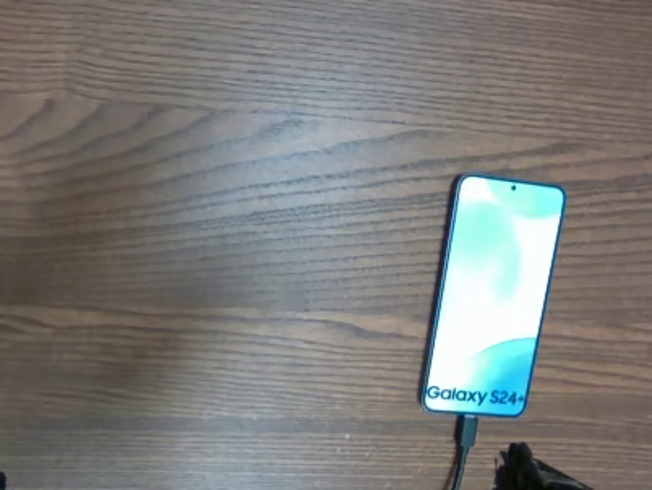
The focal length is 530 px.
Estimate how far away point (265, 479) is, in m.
0.35
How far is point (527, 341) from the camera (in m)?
0.35
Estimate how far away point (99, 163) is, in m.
0.31
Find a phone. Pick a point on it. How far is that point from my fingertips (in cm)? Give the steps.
Where the fingertips would meet: at (247, 479), depth ≈ 9.5 cm
Phone: at (505, 211), depth ≈ 33.6 cm
Forward = object depth − fingertip depth = 33.6 − 9.5 = 24.1 cm
Right of the fingertips ≈ 16.3 cm
Down from the fingertips ≈ -8.6 cm
Total distance = √(forward² + right² + down²) = √(24.1² + 16.3² + (-8.6)²) = 30.3 cm
